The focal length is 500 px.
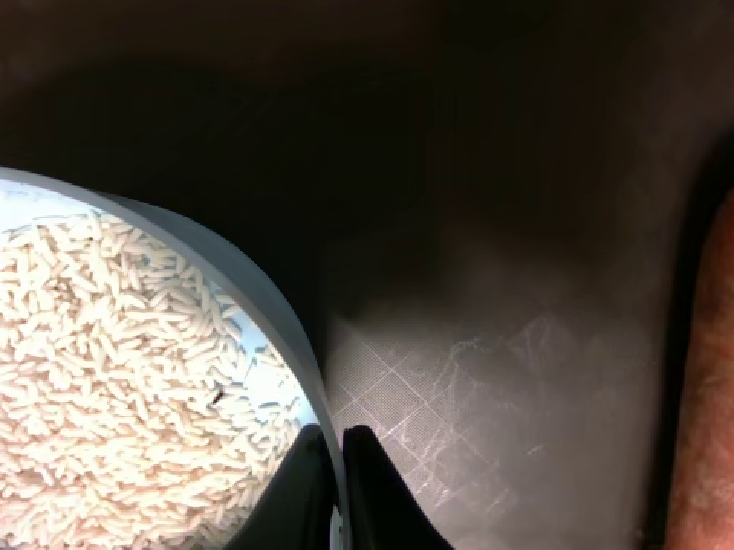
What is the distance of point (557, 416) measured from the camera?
0.121 meters

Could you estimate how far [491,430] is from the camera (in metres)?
0.123

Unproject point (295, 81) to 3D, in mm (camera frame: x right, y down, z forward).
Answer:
(-15, -40, 102)

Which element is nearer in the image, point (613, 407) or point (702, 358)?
point (702, 358)

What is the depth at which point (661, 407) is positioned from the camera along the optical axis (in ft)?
0.392

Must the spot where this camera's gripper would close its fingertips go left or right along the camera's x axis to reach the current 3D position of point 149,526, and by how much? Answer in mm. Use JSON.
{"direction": "left", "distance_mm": 43}

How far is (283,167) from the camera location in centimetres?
10.7

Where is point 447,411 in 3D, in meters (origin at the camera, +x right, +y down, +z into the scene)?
(0.019, 0.033, 0.122)

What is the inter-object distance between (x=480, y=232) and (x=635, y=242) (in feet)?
0.106

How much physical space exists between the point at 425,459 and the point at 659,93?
9.6 centimetres

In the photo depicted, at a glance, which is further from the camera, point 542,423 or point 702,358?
point 542,423

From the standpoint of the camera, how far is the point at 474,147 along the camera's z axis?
10.5cm

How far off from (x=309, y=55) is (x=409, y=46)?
20 millimetres

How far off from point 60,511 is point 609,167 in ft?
0.471

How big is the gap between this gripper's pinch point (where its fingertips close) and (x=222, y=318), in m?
0.035

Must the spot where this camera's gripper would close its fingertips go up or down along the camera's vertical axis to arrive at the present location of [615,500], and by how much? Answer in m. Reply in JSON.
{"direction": "down", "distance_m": 0.022}

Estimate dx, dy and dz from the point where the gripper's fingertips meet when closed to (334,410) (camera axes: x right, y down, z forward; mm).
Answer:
(0, 0, 28)

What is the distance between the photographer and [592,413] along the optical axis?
12.1 cm

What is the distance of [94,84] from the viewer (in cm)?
10.3

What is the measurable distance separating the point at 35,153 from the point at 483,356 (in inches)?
4.45

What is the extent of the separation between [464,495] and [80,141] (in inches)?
4.95

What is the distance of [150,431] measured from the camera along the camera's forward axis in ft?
0.353

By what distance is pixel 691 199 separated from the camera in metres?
0.107

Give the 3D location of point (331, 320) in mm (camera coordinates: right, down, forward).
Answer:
(-9, 11, 116)
